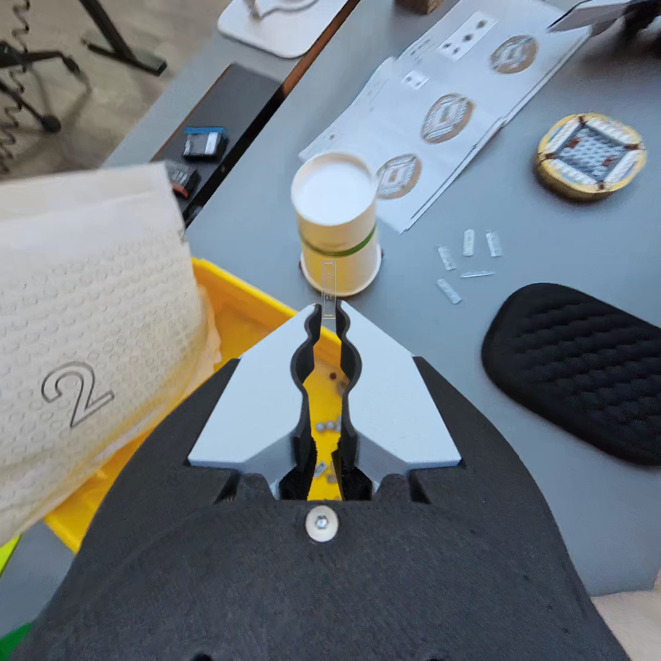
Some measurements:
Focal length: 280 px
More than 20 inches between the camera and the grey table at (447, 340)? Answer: no
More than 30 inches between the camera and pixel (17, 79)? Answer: yes
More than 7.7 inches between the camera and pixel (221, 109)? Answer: yes
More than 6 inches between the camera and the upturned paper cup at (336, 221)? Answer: yes
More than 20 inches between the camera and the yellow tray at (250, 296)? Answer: no
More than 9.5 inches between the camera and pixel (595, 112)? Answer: yes
